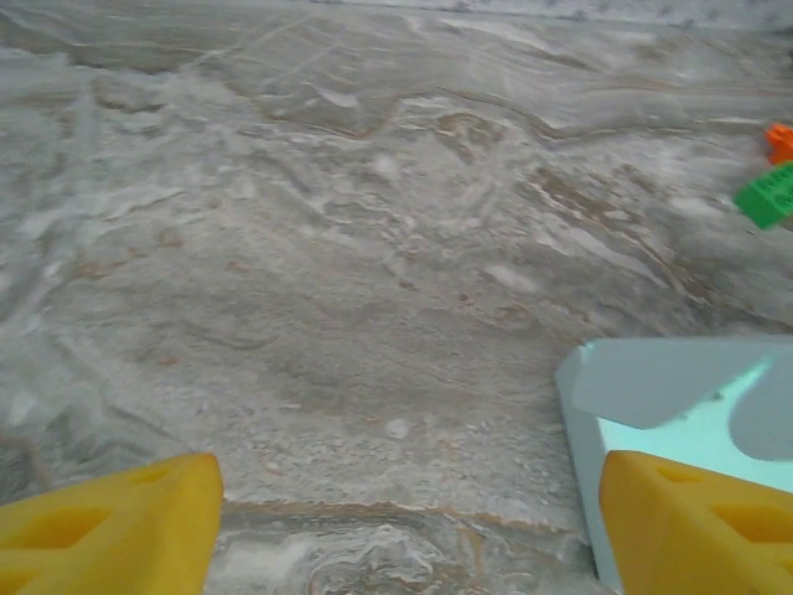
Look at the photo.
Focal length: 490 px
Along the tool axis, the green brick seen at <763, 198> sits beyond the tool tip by 25.9 cm.
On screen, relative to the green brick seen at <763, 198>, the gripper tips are lower.
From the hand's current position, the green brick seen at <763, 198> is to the right.
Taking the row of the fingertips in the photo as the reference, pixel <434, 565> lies below it.
